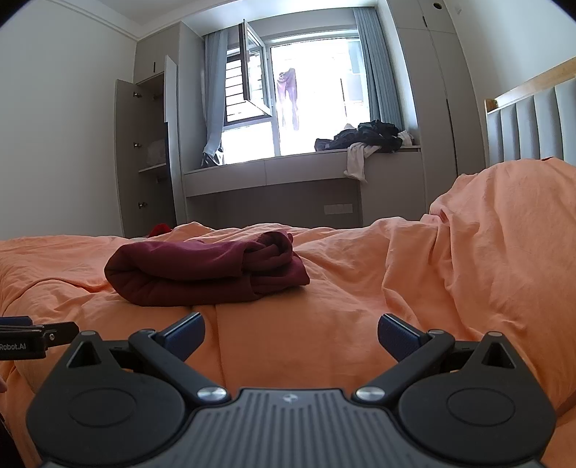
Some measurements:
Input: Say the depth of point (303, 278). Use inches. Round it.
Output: 12
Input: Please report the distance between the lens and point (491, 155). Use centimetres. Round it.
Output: 113
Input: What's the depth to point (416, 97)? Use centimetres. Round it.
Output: 164
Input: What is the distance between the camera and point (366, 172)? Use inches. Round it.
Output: 70
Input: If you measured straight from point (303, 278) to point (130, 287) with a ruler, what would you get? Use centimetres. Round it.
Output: 21
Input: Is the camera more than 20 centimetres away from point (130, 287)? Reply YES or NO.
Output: YES
